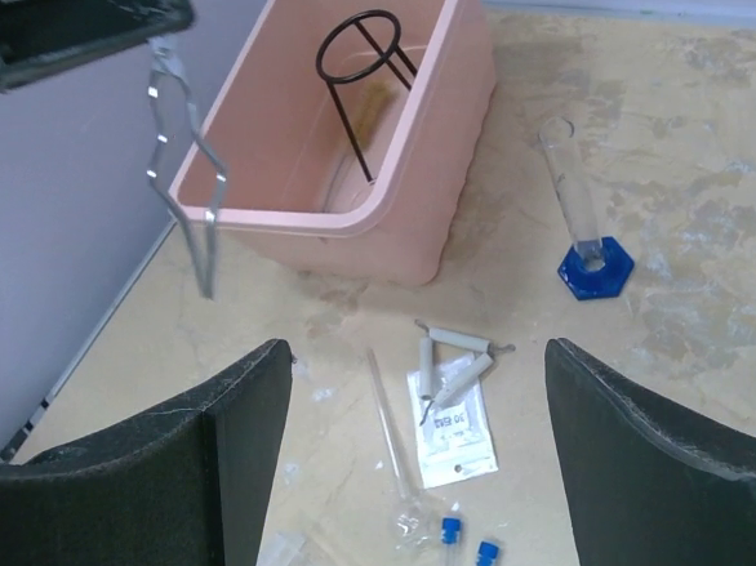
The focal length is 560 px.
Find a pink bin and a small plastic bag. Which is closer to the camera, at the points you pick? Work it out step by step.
Pink bin: pixel (274, 132), depth ~ 54.3 cm
Small plastic bag: pixel (456, 457), depth ~ 42.0 cm
Comparison: 42.0 < 54.3
Closer: small plastic bag
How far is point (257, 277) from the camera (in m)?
0.587
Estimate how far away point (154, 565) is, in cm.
7.4
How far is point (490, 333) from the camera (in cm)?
45.4
